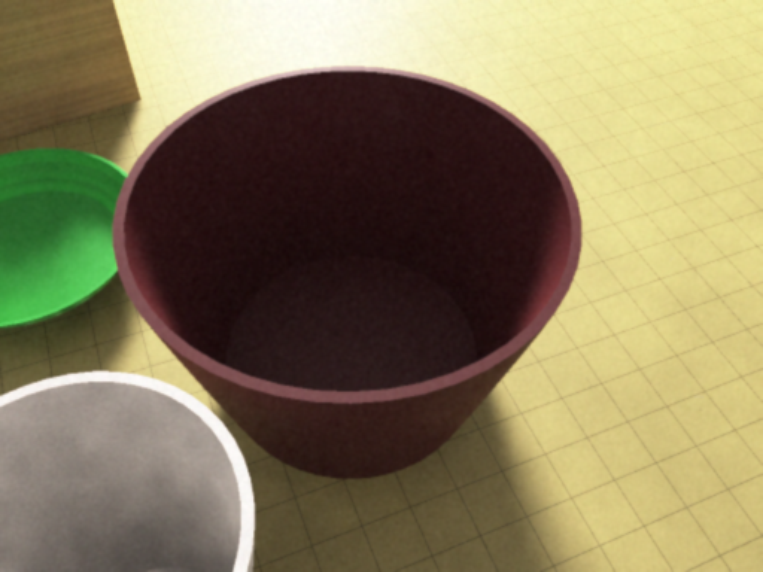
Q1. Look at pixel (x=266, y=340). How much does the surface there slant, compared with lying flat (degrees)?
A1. Around 0°

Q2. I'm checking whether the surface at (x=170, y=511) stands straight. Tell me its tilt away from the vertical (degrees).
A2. Around 8°

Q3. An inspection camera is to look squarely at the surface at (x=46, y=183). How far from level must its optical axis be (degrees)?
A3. Around 45°

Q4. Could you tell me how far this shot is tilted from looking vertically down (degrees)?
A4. Around 39°

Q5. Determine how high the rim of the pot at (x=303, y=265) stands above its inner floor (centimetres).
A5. Around 8.3 cm

